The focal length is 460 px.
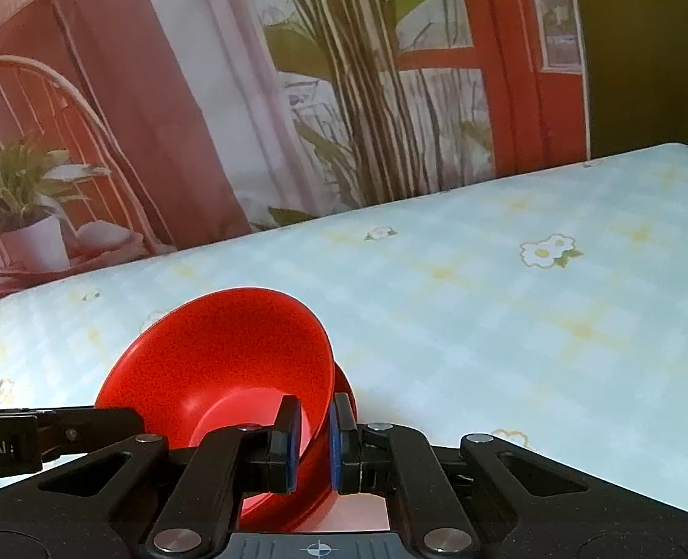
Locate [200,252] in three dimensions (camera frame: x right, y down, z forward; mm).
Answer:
(-147, -28, 454)

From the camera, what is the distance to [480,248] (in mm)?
332

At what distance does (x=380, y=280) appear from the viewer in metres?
0.33

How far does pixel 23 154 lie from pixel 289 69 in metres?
0.37

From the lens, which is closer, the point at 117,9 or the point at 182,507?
the point at 182,507

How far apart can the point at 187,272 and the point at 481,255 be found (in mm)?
269

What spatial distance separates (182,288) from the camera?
40.1 centimetres

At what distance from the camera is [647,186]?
337mm

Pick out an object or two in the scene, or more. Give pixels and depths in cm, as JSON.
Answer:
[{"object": "printed backdrop", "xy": [151, 82], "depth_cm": 41.9}]

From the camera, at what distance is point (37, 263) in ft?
1.91

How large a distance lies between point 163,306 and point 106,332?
62 millimetres

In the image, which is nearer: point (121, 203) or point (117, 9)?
point (117, 9)

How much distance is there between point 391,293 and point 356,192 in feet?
0.67

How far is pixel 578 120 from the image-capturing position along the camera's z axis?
1.317ft

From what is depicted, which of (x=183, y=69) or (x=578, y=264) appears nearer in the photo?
(x=578, y=264)

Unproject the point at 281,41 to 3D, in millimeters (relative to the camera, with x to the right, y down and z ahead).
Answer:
(-56, -226, 391)

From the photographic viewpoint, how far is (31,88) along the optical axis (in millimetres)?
413

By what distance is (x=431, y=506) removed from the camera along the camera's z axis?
63 mm
